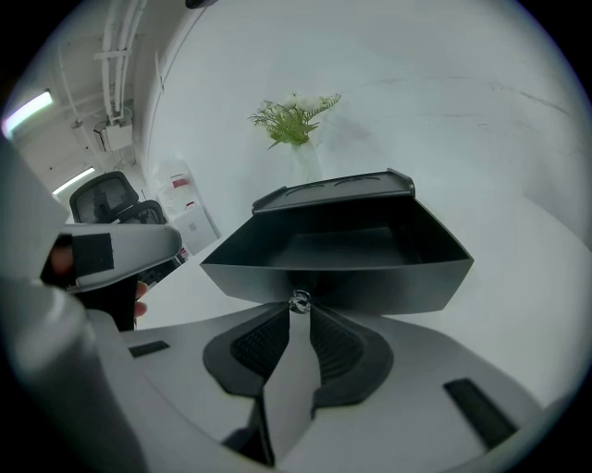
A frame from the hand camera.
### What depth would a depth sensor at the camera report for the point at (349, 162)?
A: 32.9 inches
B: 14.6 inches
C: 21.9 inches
B

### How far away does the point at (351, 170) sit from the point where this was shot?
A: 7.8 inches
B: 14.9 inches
B

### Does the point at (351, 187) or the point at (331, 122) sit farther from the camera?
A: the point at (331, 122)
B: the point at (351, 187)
A

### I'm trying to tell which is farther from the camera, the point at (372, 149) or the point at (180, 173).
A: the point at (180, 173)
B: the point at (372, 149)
A

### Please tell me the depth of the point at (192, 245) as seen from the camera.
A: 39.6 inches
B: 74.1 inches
A

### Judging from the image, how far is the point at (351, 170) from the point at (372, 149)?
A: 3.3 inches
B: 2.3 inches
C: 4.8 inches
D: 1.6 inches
A

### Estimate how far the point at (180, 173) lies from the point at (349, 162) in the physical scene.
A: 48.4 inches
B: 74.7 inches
A

